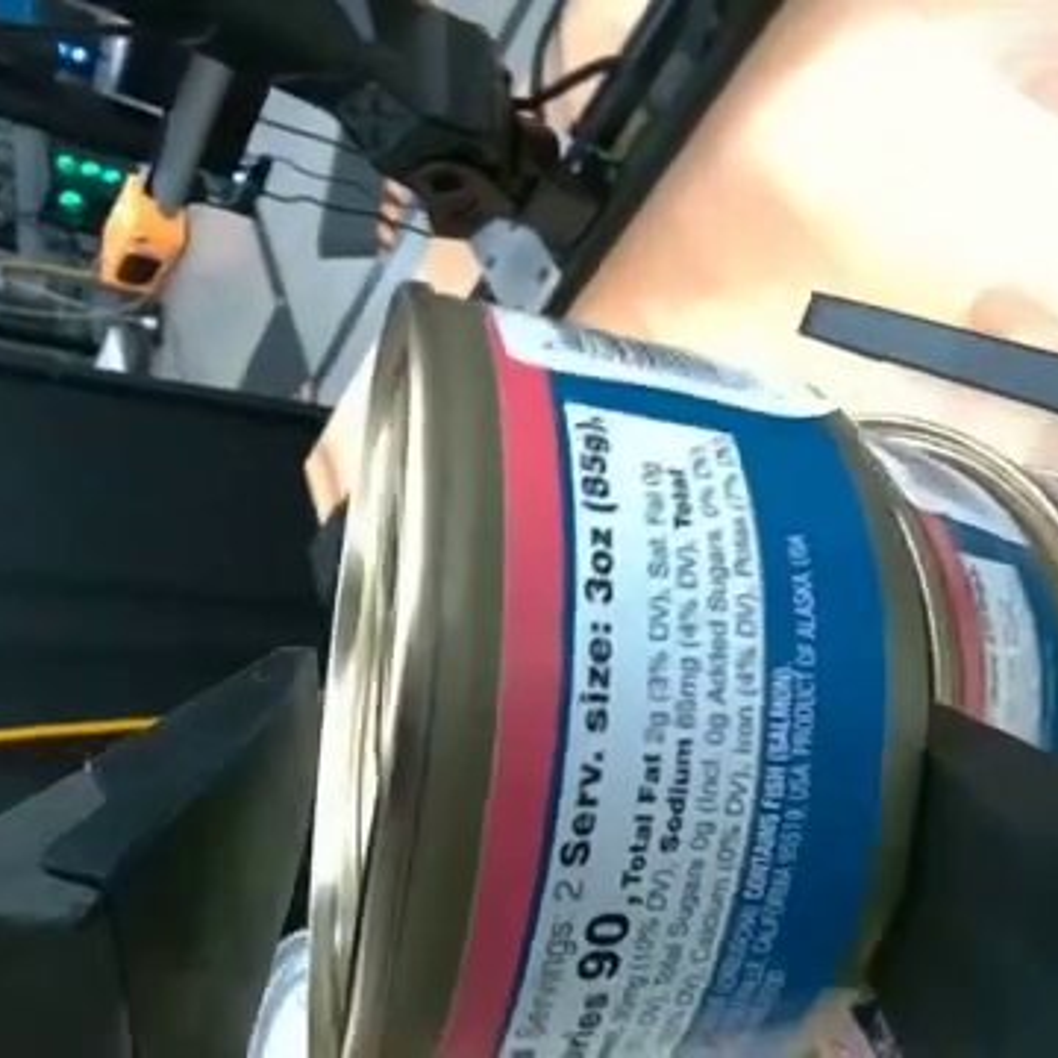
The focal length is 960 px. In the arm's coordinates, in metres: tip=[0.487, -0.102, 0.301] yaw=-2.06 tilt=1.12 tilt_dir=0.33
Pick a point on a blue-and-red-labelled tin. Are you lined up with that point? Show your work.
Blue-and-red-labelled tin: at (636, 589)
Going straight down, the gripper lands: right of the picture
Error right in the picture: about 0.033 m, ignoring height (the point only appears left of the landing spot because of the viewpoint)
Error up in the picture: about 0.003 m
Picture right, in the arm's axes = (cos(yaw), sin(yaw)) = (cos(-2.06), sin(-2.06)) = (-0.470, -0.883)
Picture up, in the arm's axes = (-sin(yaw), cos(yaw)) = (0.883, -0.470)
Move = error right * picture right + error up * picture up = 0.033 * (-0.470, -0.883) + 0.003 * (0.883, -0.470) = (-0.013, -0.031) m
Goal = tip + move = (0.487, -0.102) + (-0.013, -0.031) = (0.474, -0.133) m
Length of the move = sqrt((-0.013)^2 + (-0.031)^2) = 0.034 m
Lined up (within 0.02 m)? 0.034 >= 0.02, so no
